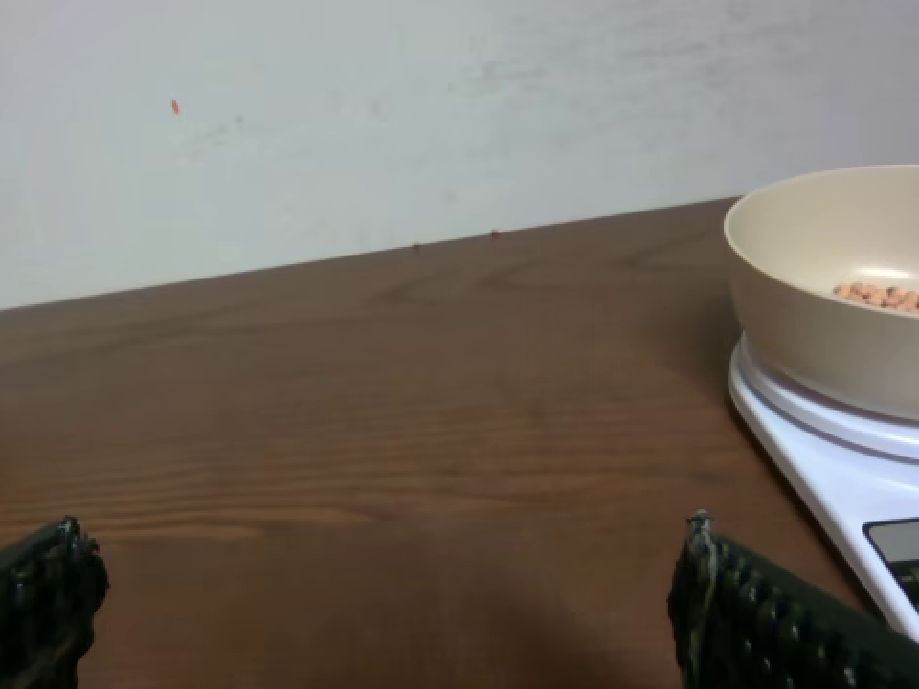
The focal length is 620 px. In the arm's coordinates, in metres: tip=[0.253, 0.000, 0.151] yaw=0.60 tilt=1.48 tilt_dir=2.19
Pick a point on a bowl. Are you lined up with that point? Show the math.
Bowl: at (887, 226)
Spot straight below the gripper: below the image
Error right in the image ~ 0.260 m
Error up in the image ~ 0.258 m
Image right, in the arm's axes = (cos(yaw), sin(yaw)) = (cos(0.60), sin(0.60)) = (0.825, 0.565)
Image up, in the arm's axes = (-sin(yaw), cos(yaw)) = (-0.565, 0.825)
Move = error right * image right + error up * image up = 0.260 * (0.825, 0.565) + 0.258 * (-0.565, 0.825) = (0.069, 0.360) m
Goal = tip + move = (0.253, 0.000) + (0.069, 0.360) = (0.322, 0.360) m
Distance to move = sqrt(0.069**2 + 0.360**2) = 0.367 m
Lined up (within 0.02 m)? 0.367 >= 0.02, so no
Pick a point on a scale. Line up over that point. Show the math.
Scale: at (895, 479)
Spot straight below the gripper: below the image
Error right in the image ~ 0.191 m
Error up in the image ~ 0.129 m
Image right, in the arm's axes = (cos(yaw), sin(yaw)) = (cos(0.60), sin(0.60)) = (0.825, 0.565)
Image up, in the arm's axes = (-sin(yaw), cos(yaw)) = (-0.565, 0.825)
Move = error right * image right + error up * image up = 0.191 * (0.825, 0.565) + 0.129 * (-0.565, 0.825) = (0.085, 0.214) m
Goal = tip + move = (0.253, 0.000) + (0.085, 0.214) = (0.338, 0.214) m
Distance to move = sqrt(0.085**2 + 0.214**2) = 0.230 m
Lined up to begin with (within 0.02 m)? 0.230 >= 0.02, so no
